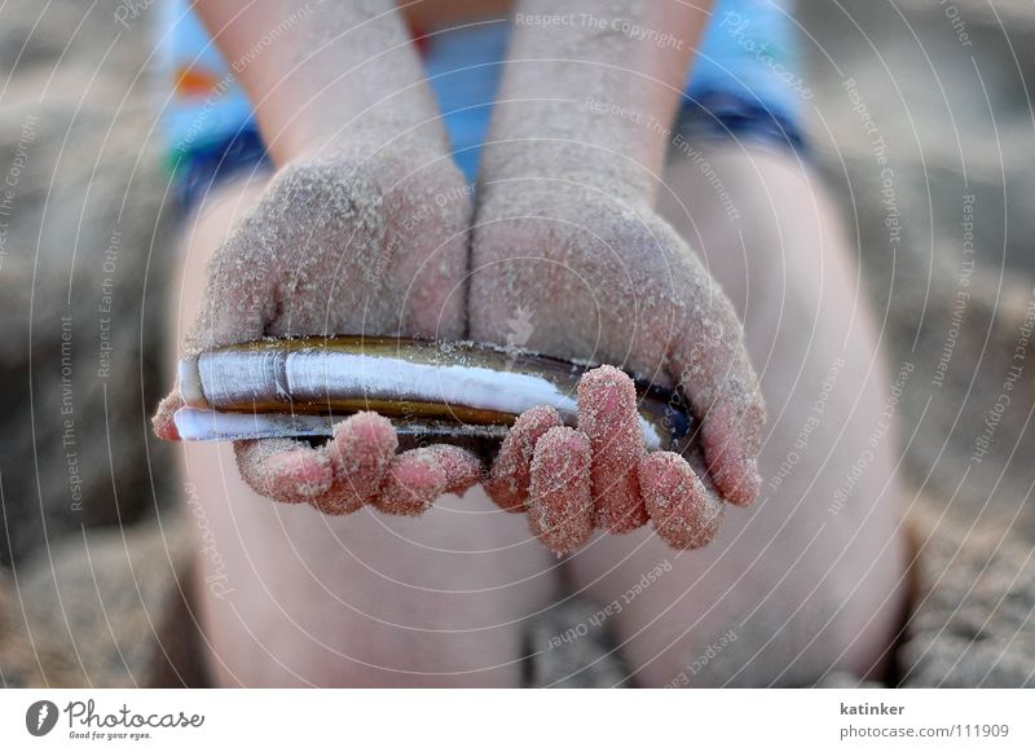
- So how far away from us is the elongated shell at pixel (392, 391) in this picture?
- 34.6 centimeters from the camera.
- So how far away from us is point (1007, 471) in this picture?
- 43.9 centimeters from the camera.
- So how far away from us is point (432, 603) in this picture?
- 40.1 centimeters from the camera.
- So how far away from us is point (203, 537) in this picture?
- 41.0 centimeters from the camera.
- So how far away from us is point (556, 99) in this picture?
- 40.1 centimeters from the camera.
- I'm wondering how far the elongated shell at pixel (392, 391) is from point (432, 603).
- Around 8.9 centimeters, point to point.
